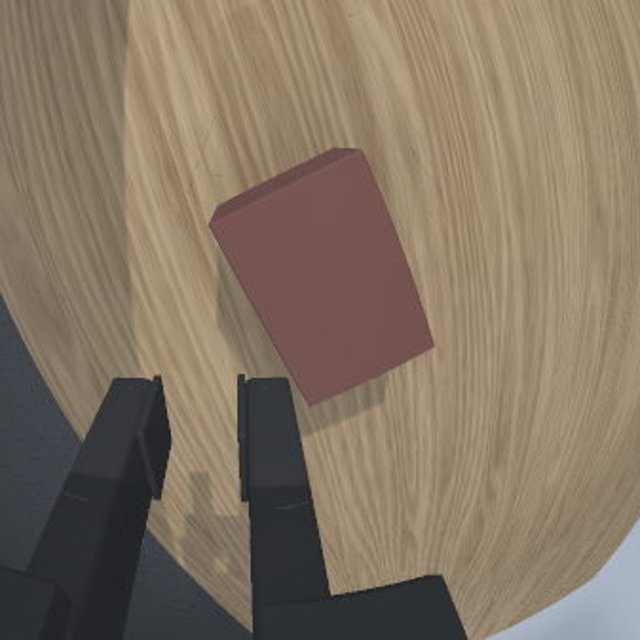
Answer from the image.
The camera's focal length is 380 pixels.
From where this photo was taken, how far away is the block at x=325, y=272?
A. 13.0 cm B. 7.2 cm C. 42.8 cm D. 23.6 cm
A
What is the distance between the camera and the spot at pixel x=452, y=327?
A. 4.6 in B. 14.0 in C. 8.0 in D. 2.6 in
C
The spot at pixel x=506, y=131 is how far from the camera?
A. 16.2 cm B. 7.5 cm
A
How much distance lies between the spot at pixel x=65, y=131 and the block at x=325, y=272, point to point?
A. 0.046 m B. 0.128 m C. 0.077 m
B
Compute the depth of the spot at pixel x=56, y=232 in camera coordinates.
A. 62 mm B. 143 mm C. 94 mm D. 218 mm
B
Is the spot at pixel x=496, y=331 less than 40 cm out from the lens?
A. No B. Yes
B
